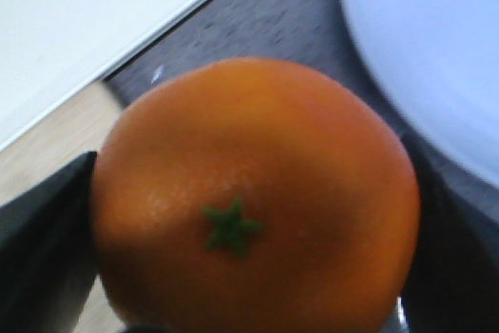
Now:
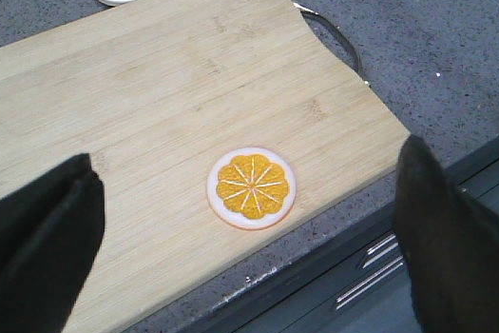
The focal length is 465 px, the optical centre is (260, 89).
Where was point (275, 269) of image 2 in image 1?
out of view
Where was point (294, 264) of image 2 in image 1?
out of view
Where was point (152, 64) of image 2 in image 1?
out of view
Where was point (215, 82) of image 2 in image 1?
out of view
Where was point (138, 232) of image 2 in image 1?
out of view
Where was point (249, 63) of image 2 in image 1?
out of view
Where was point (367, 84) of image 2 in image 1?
out of view
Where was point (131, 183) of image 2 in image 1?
out of view
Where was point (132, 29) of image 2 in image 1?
out of view
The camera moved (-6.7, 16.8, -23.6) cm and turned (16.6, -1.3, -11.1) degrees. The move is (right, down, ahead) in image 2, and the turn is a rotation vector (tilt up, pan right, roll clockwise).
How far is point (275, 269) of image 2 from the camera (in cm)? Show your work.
In image 1: out of view, so can't triangulate
Estimated depth ~ 28.5 cm
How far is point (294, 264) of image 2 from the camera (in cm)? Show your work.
In image 1: out of view, so can't triangulate
Estimated depth ~ 29.5 cm
